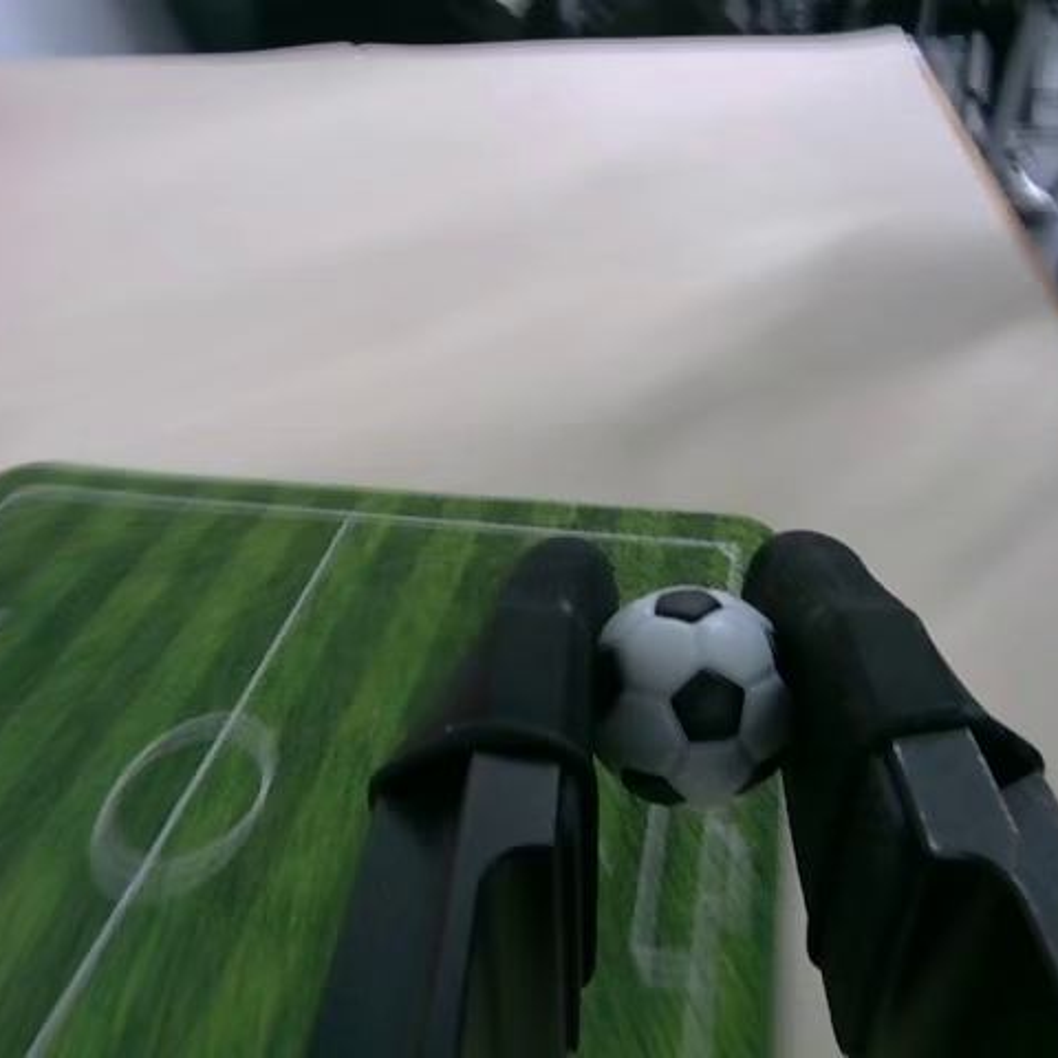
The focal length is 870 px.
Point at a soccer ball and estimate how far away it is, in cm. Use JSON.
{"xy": [691, 695], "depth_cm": 7.9}
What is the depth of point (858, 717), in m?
0.066
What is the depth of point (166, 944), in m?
0.154
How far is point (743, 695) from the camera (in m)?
0.079
